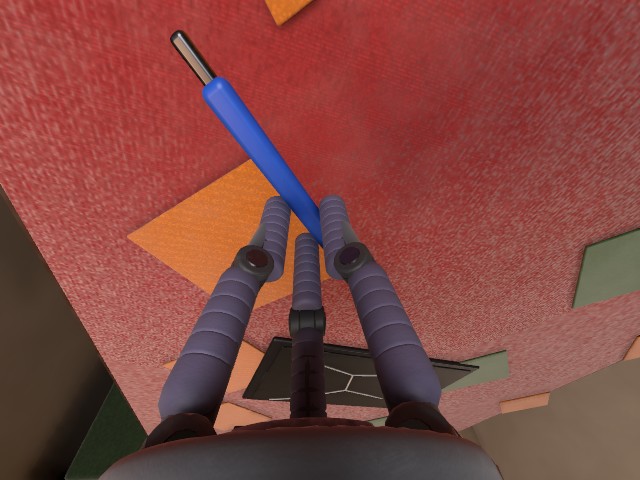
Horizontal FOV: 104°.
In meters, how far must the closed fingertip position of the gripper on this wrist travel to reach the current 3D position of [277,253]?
0.034

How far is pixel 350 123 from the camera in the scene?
0.648ft

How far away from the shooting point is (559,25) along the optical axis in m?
0.165

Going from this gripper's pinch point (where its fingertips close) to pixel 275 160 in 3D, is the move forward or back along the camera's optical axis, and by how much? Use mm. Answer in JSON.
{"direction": "back", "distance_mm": 21}

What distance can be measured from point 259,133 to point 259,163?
0.012m

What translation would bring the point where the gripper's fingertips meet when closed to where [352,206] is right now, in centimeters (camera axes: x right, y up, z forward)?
(4.0, 2.9, 11.9)

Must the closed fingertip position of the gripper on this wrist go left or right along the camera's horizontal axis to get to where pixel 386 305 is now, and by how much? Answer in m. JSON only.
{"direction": "right", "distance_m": 0.027}

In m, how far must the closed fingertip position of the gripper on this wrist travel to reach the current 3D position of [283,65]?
0.123

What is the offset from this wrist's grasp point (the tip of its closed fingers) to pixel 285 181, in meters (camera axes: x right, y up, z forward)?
(-0.008, 0.022, -0.015)

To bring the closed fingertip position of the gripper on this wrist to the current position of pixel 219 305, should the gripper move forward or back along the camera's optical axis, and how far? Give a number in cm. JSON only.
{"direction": "back", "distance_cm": 5.8}

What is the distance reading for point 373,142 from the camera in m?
0.208

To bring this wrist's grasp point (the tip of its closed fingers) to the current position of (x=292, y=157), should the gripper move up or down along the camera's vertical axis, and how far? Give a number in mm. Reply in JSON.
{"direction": "up", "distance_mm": 66}

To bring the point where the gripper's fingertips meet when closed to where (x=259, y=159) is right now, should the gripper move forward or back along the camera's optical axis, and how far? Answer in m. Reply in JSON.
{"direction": "back", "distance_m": 0.022}

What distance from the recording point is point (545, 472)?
68.82 inches

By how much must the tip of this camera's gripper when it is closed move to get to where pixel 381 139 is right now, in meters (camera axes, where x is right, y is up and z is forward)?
(0.058, 0.079, 0.077)

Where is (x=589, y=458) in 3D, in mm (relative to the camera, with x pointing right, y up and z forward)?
(1672, -1356, 1549)

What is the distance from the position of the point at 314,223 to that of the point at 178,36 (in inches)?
3.47

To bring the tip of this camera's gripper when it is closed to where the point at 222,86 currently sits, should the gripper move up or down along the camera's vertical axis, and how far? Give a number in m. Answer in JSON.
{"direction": "up", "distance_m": 0.051}

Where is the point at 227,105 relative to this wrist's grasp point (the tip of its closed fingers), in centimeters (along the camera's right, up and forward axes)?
(-2.7, 4.6, -3.6)
